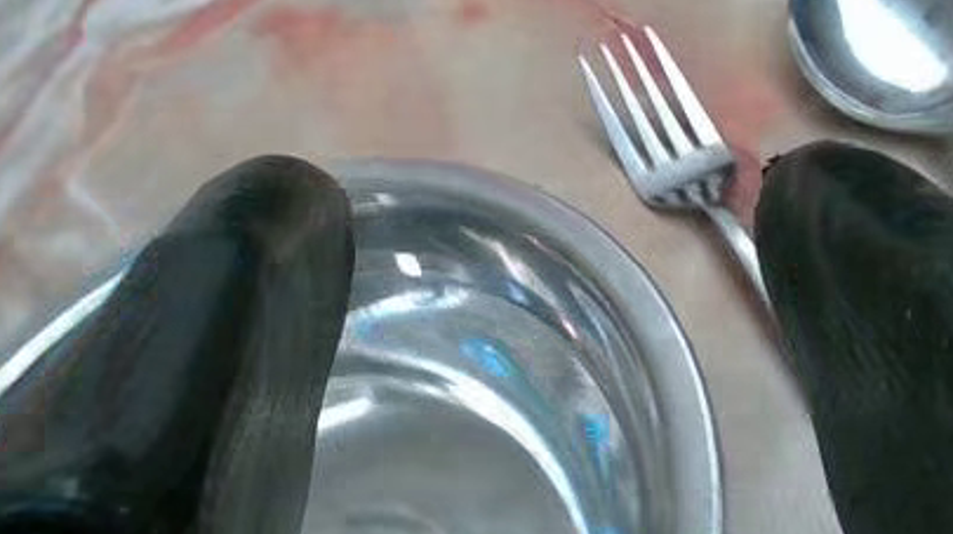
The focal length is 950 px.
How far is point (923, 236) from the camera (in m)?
0.073
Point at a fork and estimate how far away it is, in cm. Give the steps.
Pixel: (678, 165)
Edges: (643, 200), (727, 147)
Size in the image = √((727 - 643)² + (200 - 147)²) = 99 px
Real size ≈ 2.2 cm
Distance from the camera = focal length × real size / size in the image = 950 × 2.2 / 99 = 21.1 cm
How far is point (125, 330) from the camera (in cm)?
6.4
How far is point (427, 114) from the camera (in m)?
0.259
